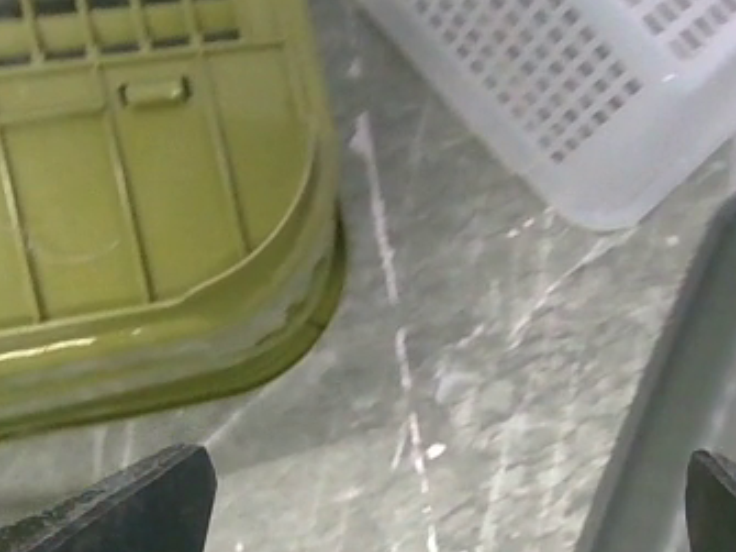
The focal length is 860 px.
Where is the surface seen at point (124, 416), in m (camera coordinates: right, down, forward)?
(-0.112, 0.066, 0.412)

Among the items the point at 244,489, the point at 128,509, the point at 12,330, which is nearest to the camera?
the point at 128,509

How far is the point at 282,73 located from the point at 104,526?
8.24 inches

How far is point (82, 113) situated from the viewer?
0.287 m

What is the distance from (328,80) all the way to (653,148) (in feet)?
0.554

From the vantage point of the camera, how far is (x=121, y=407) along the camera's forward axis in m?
0.407

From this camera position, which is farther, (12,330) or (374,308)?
(374,308)

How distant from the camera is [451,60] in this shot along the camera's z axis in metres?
0.460

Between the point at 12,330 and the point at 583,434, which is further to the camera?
the point at 583,434

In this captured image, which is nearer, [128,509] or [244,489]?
[128,509]

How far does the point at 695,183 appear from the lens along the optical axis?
1.569 ft

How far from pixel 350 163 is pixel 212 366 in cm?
13.4

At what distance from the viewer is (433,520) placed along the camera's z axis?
1.386ft

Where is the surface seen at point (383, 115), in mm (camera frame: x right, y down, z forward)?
(9, -82, 460)

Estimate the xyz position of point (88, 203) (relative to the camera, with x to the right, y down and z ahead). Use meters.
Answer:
(-0.085, -0.022, 0.282)

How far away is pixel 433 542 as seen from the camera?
16.55 inches

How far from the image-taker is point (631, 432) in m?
0.443

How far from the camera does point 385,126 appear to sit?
18.09 inches

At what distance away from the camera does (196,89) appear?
0.293 metres

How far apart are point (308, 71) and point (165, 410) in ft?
0.630

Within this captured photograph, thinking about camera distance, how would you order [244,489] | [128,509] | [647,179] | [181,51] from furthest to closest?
[647,179], [244,489], [181,51], [128,509]

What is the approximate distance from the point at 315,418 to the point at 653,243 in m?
0.208

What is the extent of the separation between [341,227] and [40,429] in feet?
0.551
